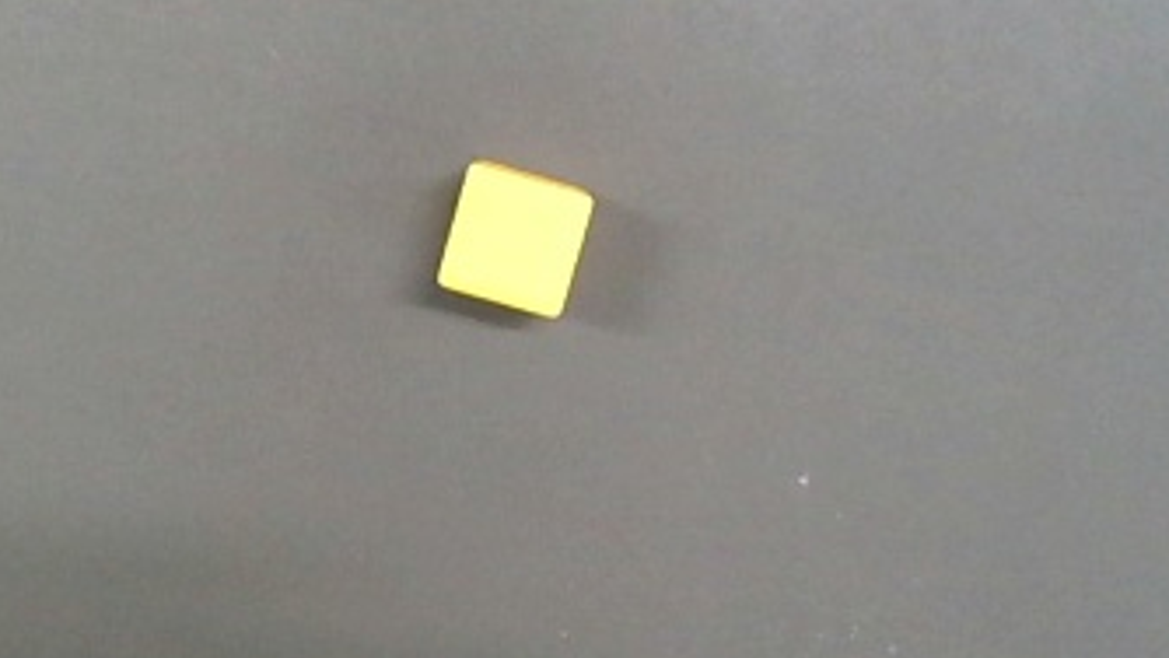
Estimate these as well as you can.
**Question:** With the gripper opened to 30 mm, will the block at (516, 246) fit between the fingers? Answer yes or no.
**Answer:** No.

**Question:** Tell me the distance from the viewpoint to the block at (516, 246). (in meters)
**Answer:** About 0.523 m.

